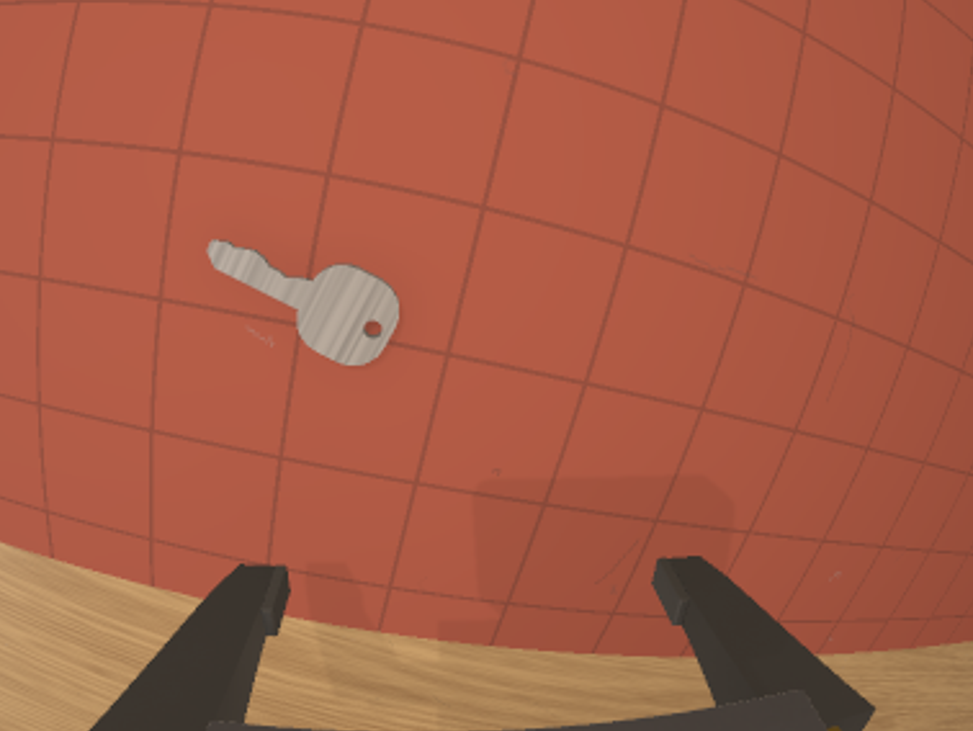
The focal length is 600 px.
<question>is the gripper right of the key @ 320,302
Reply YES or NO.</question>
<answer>YES</answer>
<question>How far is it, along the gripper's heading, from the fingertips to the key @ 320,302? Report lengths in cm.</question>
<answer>2.5 centimeters</answer>
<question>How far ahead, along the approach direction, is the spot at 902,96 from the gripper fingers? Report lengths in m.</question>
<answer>0.033 meters</answer>
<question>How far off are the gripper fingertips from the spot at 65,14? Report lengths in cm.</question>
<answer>15.3 centimeters</answer>
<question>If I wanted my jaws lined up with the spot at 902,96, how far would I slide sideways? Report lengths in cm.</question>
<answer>right by 11.6 centimeters</answer>
